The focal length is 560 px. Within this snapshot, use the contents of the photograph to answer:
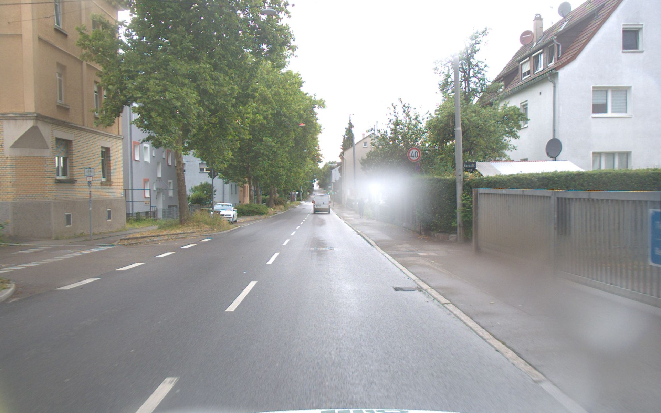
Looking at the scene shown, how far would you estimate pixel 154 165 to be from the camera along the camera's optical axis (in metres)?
48.5

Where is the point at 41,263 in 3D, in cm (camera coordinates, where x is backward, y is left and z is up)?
(-1543, 818, -160)

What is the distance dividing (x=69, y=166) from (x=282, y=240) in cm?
1147

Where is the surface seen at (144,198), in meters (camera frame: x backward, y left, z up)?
(-45.27, 15.63, 0.36)

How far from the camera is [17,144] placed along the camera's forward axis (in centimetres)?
2292

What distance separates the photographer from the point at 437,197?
20398 millimetres

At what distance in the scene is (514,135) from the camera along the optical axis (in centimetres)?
2678

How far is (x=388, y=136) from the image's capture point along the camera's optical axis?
3311cm

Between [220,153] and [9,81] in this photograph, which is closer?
[9,81]

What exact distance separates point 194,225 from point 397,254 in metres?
13.5

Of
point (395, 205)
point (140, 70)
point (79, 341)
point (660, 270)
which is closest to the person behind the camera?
point (79, 341)

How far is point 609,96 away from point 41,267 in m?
24.1

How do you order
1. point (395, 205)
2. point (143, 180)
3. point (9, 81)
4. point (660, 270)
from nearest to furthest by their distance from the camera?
1. point (660, 270)
2. point (9, 81)
3. point (395, 205)
4. point (143, 180)

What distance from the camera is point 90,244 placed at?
70.2ft

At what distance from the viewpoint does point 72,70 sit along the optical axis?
86.4 feet

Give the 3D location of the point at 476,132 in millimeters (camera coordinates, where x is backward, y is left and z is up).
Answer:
(-23575, -5958, 2845)

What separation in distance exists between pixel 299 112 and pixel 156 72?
28601 millimetres

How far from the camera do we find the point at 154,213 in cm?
4852

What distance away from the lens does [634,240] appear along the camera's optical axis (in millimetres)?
8004

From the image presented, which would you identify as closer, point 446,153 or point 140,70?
point 140,70

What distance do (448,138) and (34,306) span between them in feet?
71.7

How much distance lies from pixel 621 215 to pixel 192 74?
20.7 meters

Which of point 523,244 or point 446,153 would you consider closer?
point 523,244
